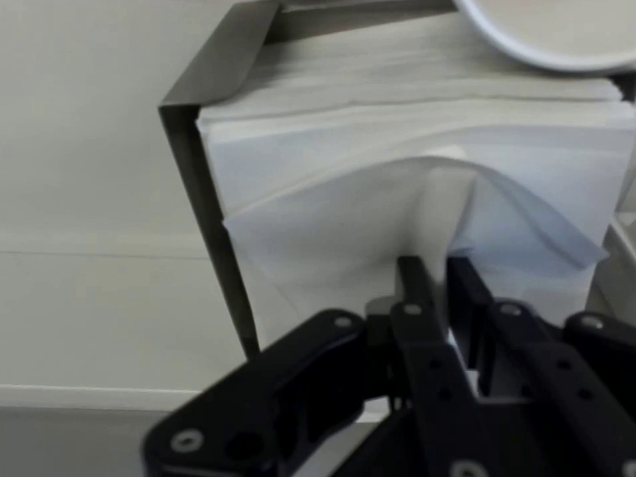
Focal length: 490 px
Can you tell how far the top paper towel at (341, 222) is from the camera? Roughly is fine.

Approximately 15 centimetres

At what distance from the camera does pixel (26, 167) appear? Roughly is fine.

Approximately 30 centimetres

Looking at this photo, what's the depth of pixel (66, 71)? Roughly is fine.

Approximately 26 centimetres

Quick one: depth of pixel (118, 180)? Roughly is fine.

Approximately 30 centimetres

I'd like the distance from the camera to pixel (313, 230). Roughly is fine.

Approximately 16 centimetres

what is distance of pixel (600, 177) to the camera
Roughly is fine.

Approximately 14 centimetres

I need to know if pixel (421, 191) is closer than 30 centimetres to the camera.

Yes

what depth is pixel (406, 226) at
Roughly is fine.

Approximately 15 centimetres

